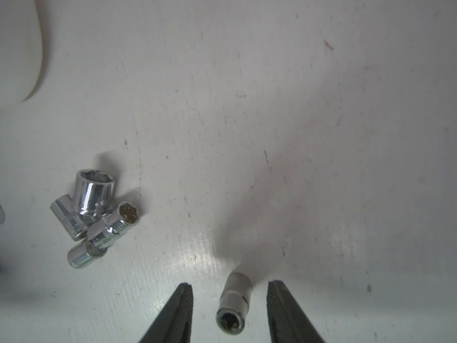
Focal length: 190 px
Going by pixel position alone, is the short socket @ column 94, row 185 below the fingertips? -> No.
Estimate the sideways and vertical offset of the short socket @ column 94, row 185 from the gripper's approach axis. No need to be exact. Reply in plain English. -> You'd move 0.07 m to the left and 0.04 m up.
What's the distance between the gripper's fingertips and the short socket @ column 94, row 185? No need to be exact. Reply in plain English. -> Looks like 0.09 m.
